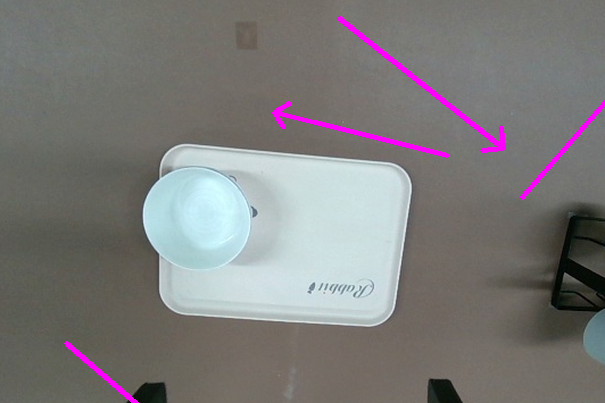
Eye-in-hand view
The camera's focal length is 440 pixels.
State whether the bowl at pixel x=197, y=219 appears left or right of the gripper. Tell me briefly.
For the bowl at pixel x=197, y=219, it's left.
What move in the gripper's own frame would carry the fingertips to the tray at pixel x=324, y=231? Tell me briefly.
I'd say 0.2 inches right, 0.7 inches up and 15.8 inches forward.
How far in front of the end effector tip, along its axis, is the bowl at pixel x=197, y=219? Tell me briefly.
14.7 inches ahead.
